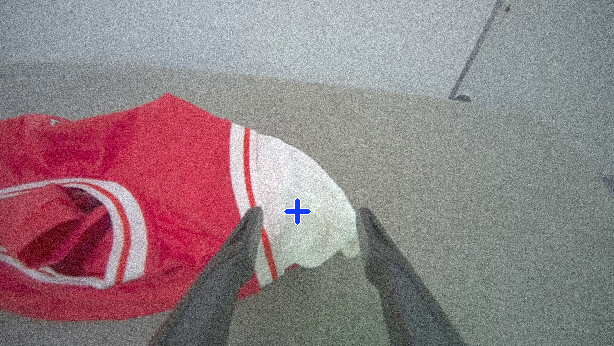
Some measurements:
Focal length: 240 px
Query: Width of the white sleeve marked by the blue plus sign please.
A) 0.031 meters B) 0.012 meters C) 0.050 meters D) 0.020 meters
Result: C
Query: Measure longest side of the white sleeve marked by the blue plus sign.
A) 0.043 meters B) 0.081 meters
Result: B
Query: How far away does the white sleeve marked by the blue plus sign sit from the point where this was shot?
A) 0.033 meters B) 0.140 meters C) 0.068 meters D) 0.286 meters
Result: B
